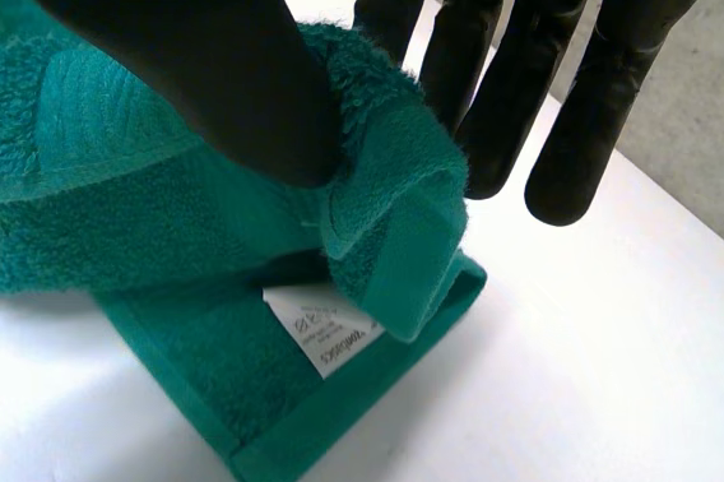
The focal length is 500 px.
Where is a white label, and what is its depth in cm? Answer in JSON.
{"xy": [329, 329], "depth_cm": 21.6}
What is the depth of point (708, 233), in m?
0.575
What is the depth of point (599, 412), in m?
0.266
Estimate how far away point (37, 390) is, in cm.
15.9
